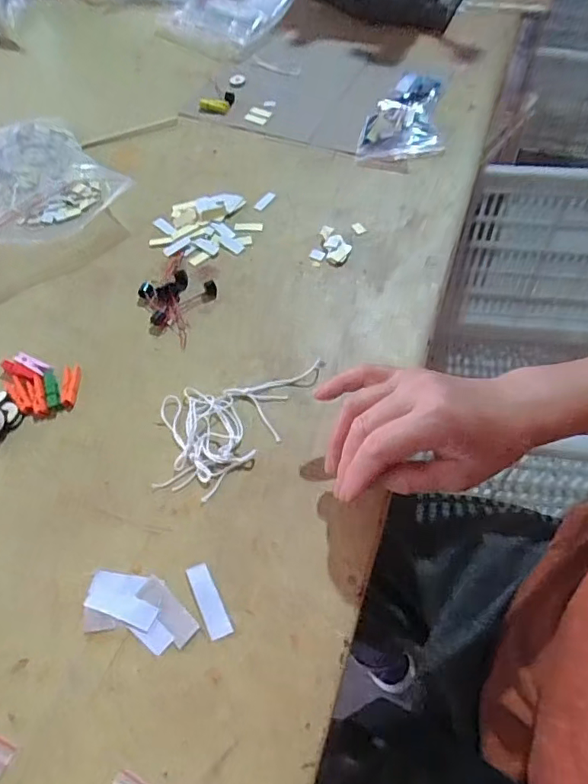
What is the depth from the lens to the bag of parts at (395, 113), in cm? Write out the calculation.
Edge pixels: (403, 76), (403, 161)
Actual size across the view ≈ 9.7 cm
Apparent size = 161 − 76 = 85 px
Focal length ≈ 540 px
Depth = focal length × actual size / apparent size = 540 × 9.7 / 85 = 61.6 cm
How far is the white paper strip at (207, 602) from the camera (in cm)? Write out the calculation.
Edge pixels: (195, 565), (223, 638)
Actual size across the view ≈ 5.0 cm
Apparent size = √((223 − 195)² + (638 − 565)²) = 78 px
Depth = focal length × actual size / apparent size = 540 × 5.0 / 78 = 34.6 cm
